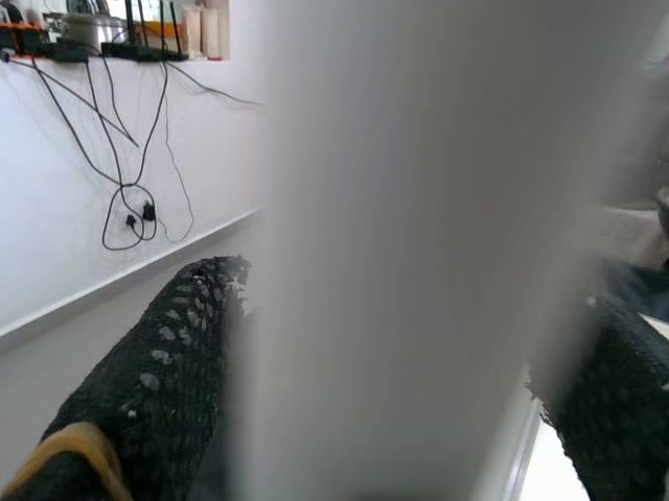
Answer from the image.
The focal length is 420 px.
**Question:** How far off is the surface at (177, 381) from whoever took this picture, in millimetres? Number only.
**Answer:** 63

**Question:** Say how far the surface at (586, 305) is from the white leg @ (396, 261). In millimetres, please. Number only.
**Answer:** 36

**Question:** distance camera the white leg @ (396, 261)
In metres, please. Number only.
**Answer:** 0.062

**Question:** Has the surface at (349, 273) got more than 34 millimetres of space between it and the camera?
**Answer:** yes

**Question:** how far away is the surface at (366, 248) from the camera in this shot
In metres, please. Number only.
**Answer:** 0.062

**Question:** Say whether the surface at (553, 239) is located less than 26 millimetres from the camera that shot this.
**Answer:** no

